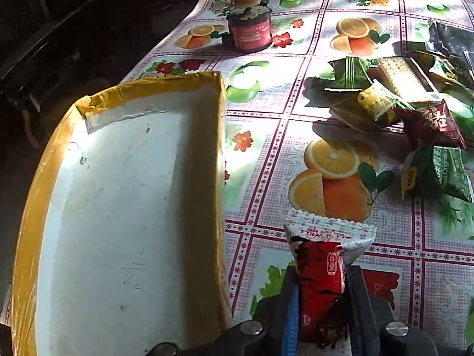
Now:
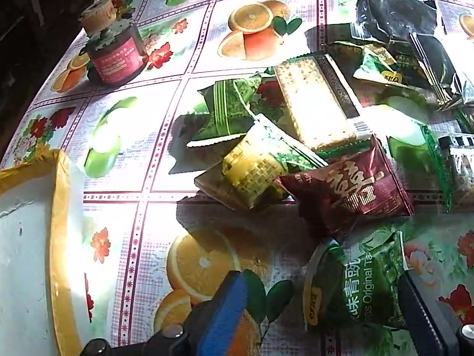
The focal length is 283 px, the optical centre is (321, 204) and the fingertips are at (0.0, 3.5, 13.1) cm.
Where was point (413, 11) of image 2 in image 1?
[466, 38]
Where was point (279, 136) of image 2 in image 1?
[388, 91]
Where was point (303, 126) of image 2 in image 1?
[400, 91]
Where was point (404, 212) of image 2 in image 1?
[460, 145]
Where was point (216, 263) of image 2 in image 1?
[342, 157]
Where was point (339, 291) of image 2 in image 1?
[430, 165]
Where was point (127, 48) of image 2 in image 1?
[264, 26]
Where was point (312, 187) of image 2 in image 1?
[412, 115]
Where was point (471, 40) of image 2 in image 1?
out of view
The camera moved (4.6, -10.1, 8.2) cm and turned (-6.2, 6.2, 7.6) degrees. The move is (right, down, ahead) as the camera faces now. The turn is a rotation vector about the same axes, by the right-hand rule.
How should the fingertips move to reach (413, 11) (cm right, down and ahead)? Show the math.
Match in image 1: (466, 38)
Lens distortion: too large to triangulate
Estimated depth ≈ 20.2 cm
Right of the camera ≈ 8.3 cm
Down from the camera ≈ -17.3 cm
Offset = (right, down, depth) − fingertips = (8.3, -17.3, 20.2) − (0.0, 3.5, 13.1) = (8.3, -20.8, 7.1) cm
Between the fingers? no
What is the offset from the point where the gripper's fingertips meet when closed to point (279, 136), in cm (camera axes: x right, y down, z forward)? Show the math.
Match in image 1: (388, 91)
Lens distortion: too large to triangulate
Estimated depth ≈ 16.1 cm
Right of the camera ≈ -2.5 cm
Down from the camera ≈ -4.0 cm
Offset = (right, down, depth) − fingertips = (-2.5, -4.0, 16.1) − (0.0, 3.5, 13.1) = (-2.5, -7.5, 3.0) cm
Between the fingers? no
